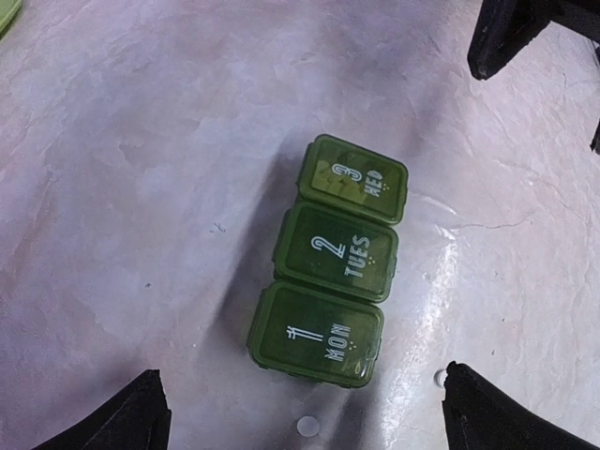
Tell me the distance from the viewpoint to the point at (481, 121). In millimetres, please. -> 182 mm.
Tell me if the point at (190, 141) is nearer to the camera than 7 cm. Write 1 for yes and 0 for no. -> 0
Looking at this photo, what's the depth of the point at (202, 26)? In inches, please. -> It's roughly 6.8 in from the lens.
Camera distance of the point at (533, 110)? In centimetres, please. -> Estimated at 20.3 cm.
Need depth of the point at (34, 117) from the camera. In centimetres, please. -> Approximately 13.3 cm.
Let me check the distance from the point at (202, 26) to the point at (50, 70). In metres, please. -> Approximately 0.100 m.
